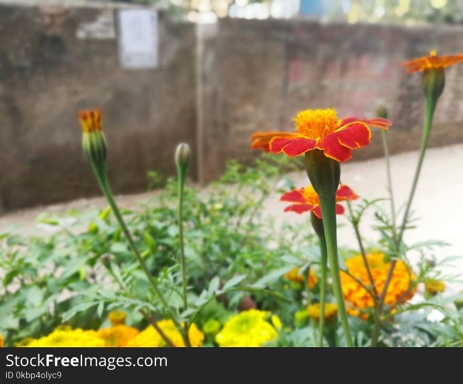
The orange flower cluster seen at (x=379, y=279) width?
0.063 m.

Could you tell me how long the yellow marigold flower seen at (x=68, y=339) is in the real world?
0.059 m.

Report the depth value at the yellow marigold flower seen at (x=68, y=339).
0.479 m.

